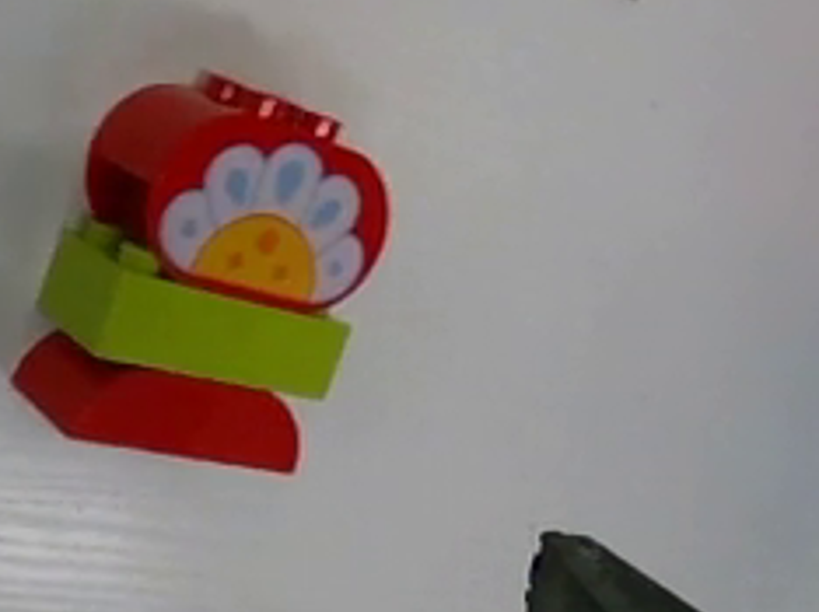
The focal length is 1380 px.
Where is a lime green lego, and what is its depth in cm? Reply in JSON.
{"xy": [110, 302], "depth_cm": 28.4}
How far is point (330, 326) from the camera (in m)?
0.315
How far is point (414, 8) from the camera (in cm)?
33.1
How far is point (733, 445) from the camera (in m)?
0.469
